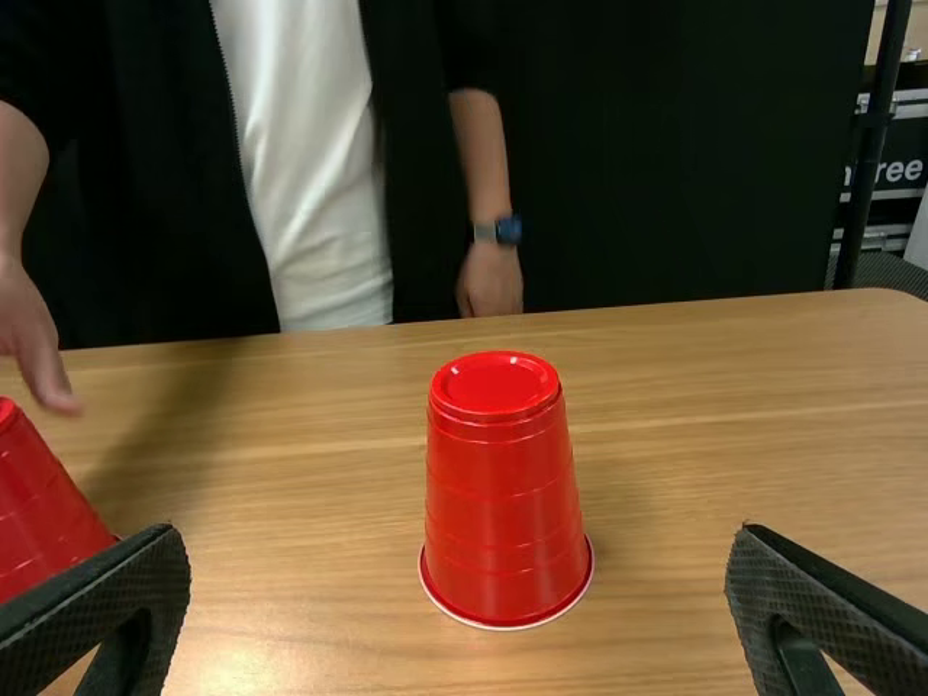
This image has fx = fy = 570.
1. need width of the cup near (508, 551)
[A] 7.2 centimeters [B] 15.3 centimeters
[A]
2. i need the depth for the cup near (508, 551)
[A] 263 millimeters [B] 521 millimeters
[A]
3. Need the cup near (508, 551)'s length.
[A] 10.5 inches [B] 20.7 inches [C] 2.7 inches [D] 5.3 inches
[D]
